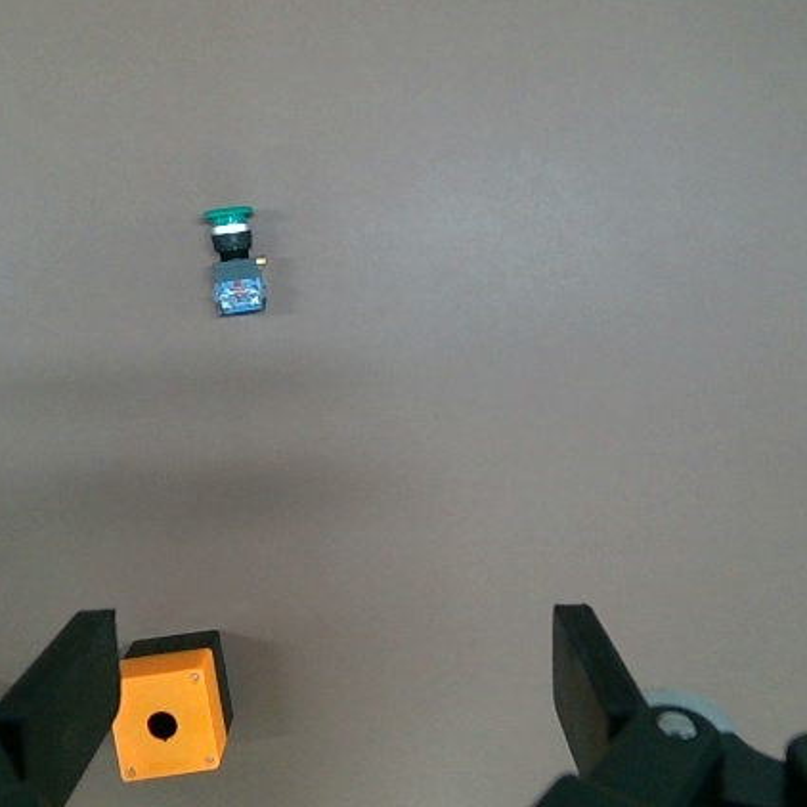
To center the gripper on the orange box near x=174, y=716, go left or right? Left.
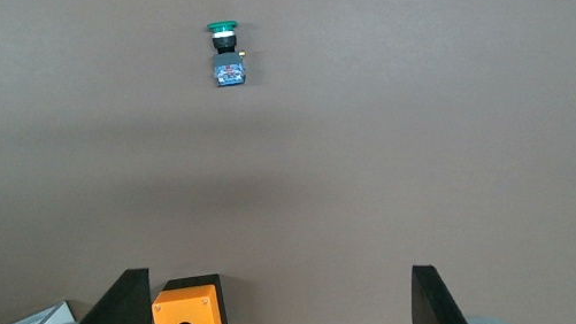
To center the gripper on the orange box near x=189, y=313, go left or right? Left.
